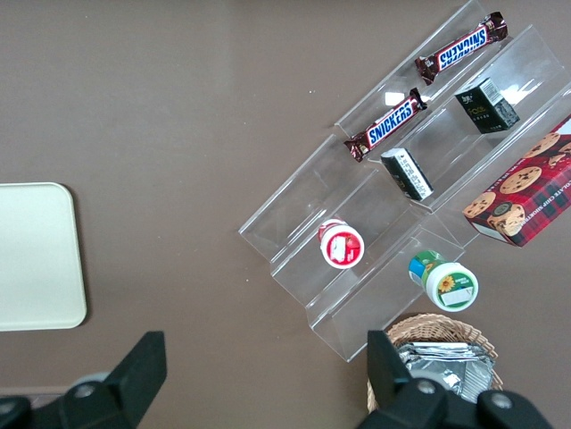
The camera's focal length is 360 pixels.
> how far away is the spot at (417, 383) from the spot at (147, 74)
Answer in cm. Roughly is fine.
Approx. 60cm
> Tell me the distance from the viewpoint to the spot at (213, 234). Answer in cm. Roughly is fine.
Approx. 61cm
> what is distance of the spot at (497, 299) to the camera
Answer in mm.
Approx. 638mm
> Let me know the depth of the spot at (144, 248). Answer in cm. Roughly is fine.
Approx. 61cm
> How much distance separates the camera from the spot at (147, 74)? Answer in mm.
Approx. 571mm
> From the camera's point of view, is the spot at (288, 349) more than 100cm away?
Nope
